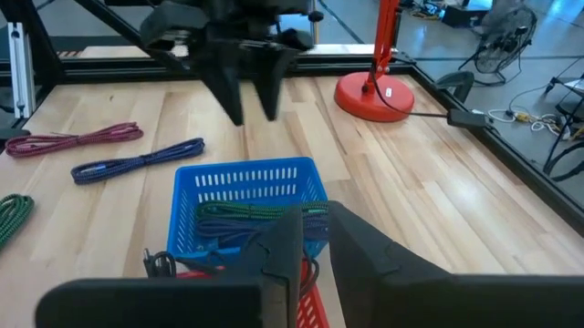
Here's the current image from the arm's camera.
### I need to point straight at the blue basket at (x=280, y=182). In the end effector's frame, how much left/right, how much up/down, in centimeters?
2.2 cm to the left, 8.9 cm down

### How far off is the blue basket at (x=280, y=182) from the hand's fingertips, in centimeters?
25.1 cm

